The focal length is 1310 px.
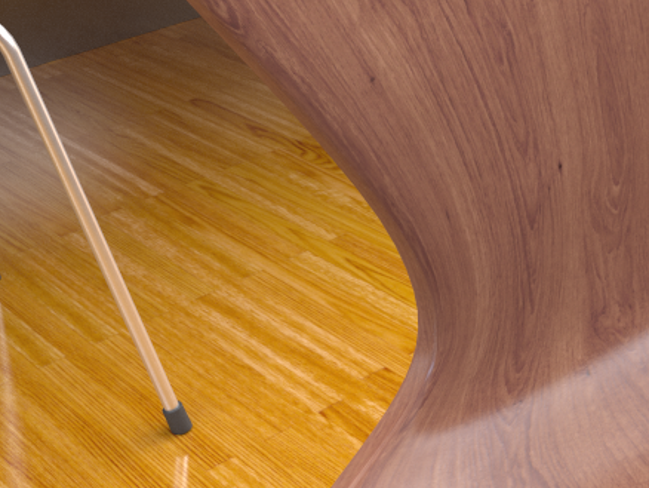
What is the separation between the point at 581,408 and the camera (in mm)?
385

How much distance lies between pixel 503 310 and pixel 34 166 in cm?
128

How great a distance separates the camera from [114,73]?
1.85 m

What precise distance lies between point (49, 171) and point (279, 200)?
0.31m

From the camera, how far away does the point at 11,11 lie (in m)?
1.86

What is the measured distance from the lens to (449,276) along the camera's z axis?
0.36 metres

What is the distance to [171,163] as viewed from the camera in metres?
1.55

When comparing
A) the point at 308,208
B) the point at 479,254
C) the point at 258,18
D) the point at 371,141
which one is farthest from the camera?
the point at 308,208

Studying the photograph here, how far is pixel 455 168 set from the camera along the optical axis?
0.35 m

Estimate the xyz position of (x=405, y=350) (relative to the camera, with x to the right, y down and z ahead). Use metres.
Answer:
(0.07, 0.09, 1.14)

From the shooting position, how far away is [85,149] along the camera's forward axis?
1.62 metres

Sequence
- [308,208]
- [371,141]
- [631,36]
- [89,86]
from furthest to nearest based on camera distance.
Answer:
1. [89,86]
2. [308,208]
3. [631,36]
4. [371,141]

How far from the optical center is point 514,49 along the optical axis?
36 centimetres

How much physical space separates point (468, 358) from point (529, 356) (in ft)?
0.08

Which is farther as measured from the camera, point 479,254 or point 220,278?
point 220,278

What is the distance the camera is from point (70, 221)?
4.72 feet

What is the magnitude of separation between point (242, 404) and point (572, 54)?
0.75 m

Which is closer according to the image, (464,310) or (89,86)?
(464,310)

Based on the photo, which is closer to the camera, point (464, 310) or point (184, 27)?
point (464, 310)

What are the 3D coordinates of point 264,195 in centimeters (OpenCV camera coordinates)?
(-6, -5, 145)

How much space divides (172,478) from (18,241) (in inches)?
19.0

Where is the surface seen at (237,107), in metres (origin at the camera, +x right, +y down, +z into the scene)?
(-0.11, -0.17, 1.69)

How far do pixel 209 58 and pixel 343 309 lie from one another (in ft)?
2.48
